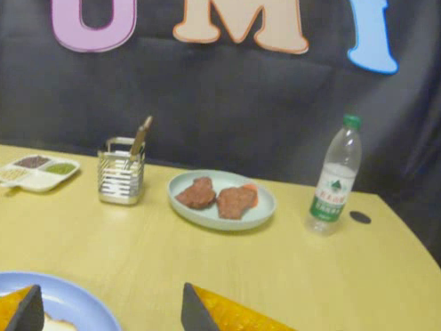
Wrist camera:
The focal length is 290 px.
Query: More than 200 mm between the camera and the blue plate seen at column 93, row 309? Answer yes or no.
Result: yes
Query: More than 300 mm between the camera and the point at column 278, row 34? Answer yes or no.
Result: yes
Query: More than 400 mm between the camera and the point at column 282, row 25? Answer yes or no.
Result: yes
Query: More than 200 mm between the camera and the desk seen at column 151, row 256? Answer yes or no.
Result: yes
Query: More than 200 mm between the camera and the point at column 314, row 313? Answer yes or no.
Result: yes
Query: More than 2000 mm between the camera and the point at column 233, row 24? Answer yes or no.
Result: no
